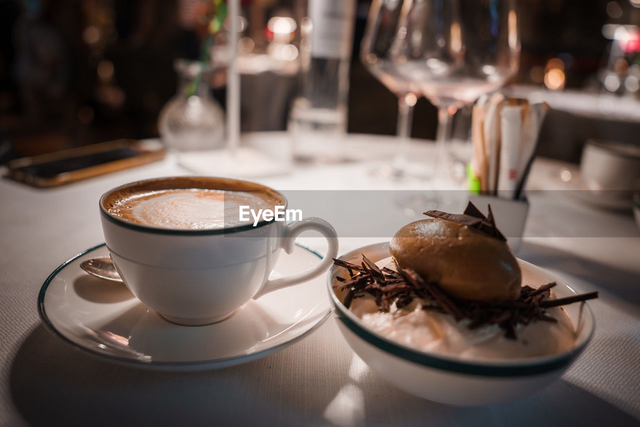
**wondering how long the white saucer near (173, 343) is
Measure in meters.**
0.149 meters or so.

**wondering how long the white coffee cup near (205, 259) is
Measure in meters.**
0.113 meters or so.

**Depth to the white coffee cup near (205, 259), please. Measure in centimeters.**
Maybe 30.2 centimeters.

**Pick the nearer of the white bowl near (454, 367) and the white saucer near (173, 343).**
The closer one is the white bowl.

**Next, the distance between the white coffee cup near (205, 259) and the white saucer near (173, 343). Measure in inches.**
Around 1.8 inches, point to point.

